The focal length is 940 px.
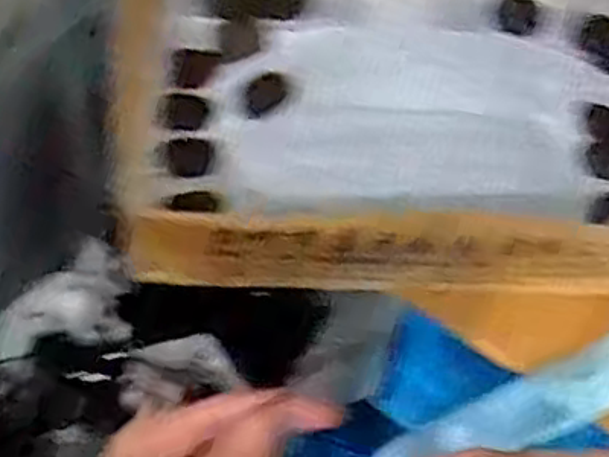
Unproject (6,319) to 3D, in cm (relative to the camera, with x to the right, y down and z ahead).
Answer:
(-31.8, 9.7, 99.0)

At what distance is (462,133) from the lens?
755mm

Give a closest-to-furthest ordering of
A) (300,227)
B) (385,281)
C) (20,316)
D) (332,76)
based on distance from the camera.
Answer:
(300,227)
(385,281)
(332,76)
(20,316)

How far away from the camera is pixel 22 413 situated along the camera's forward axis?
0.998 m

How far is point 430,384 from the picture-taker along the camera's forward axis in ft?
3.106

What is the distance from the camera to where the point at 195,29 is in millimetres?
779

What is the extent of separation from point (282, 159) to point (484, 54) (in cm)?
19.2

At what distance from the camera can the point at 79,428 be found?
3.368ft

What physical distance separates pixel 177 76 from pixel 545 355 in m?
0.403

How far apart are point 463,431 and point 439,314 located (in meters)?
0.104

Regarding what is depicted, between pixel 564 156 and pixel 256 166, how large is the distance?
249 millimetres

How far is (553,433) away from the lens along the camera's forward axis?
0.701 metres

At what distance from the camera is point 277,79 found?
31.15 inches

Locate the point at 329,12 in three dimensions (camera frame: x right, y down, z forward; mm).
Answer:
(22, -187, 848)

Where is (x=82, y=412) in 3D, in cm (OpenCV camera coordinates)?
(-24.9, 20.5, 103.0)

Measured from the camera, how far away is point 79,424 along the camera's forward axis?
102.7 cm

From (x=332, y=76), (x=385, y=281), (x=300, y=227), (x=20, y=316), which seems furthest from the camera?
(x=20, y=316)

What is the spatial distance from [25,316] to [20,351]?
4.1cm

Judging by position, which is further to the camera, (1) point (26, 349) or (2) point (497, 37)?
(1) point (26, 349)

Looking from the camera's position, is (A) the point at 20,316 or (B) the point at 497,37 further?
(A) the point at 20,316

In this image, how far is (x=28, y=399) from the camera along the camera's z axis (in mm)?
1001

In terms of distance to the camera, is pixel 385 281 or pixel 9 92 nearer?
pixel 385 281

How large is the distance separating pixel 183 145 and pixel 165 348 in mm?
289
